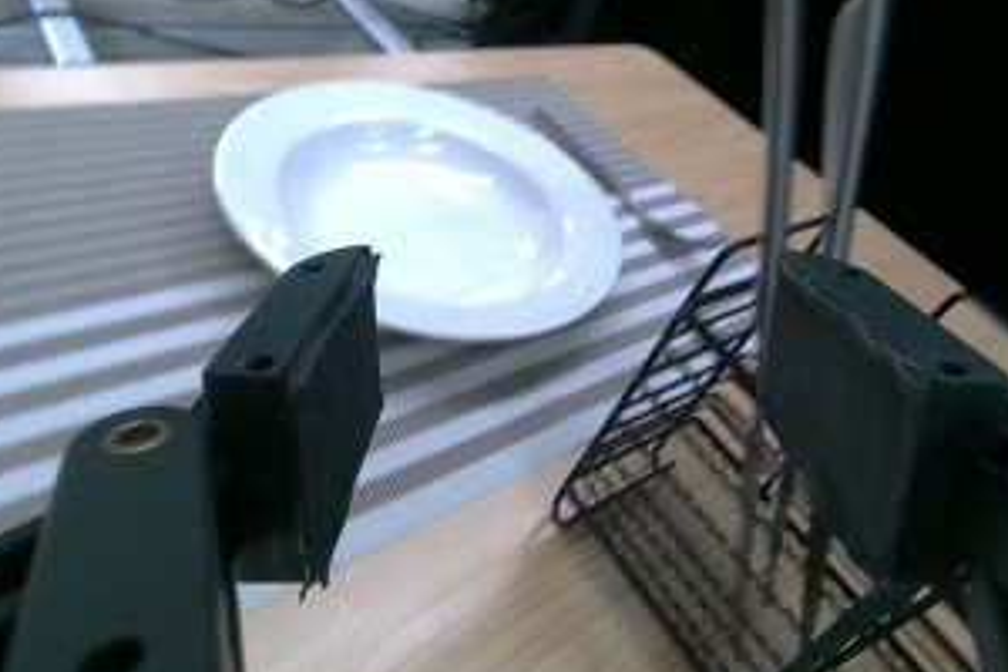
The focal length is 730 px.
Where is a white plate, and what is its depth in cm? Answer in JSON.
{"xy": [421, 203], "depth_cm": 41.4}
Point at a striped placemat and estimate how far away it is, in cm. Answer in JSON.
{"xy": [31, 277], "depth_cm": 30.5}
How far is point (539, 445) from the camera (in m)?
0.325
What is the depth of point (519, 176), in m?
0.436
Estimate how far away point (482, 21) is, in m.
2.145
